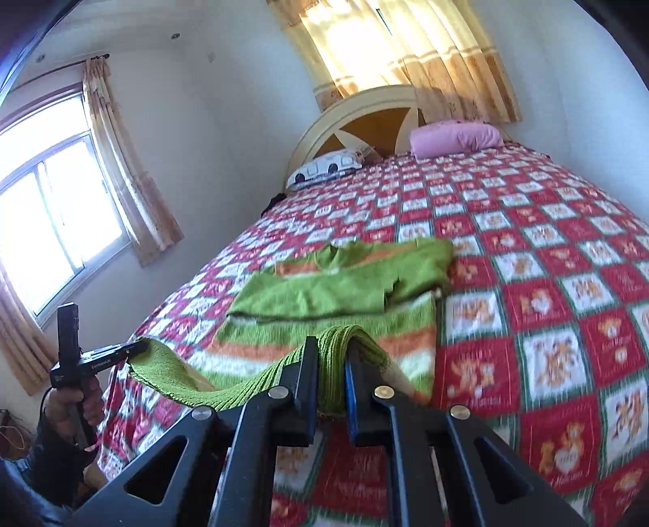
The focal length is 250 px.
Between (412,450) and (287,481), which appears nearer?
(412,450)

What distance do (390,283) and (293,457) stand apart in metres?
0.273

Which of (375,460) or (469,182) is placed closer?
(375,460)

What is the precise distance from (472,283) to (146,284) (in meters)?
1.768

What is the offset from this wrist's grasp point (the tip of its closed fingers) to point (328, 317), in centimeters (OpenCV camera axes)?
(0.2, 2.3, 25.2)

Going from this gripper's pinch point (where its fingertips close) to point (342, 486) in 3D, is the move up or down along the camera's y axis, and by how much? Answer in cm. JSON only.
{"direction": "down", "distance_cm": 15.4}

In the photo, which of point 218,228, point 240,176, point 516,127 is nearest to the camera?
point 516,127

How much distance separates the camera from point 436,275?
0.318 metres

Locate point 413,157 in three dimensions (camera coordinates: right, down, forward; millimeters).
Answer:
(522, -738, 1317)

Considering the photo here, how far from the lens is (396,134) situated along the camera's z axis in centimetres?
152.4

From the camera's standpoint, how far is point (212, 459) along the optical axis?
0.052 m

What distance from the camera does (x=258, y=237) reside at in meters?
1.039

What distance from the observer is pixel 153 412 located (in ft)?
1.123

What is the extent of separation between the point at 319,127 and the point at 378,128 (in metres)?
0.461

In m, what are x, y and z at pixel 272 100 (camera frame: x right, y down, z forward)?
(-0.452, -1.493, 1.657)

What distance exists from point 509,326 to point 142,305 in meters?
1.807

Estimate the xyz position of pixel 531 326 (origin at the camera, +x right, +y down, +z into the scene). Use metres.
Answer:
(0.233, 0.055, 0.207)

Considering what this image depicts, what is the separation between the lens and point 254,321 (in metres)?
0.466

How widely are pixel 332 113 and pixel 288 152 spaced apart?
0.529 m

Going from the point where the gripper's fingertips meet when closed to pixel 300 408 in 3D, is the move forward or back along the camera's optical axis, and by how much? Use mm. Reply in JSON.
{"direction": "back", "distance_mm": 56}

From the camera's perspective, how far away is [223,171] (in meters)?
2.018

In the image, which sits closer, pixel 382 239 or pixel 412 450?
pixel 412 450

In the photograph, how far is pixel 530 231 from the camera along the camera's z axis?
361 millimetres

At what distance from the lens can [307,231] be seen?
799 mm

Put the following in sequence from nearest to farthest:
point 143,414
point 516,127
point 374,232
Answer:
point 143,414
point 374,232
point 516,127

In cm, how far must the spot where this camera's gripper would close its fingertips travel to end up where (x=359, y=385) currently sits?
4.8

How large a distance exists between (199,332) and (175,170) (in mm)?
1675
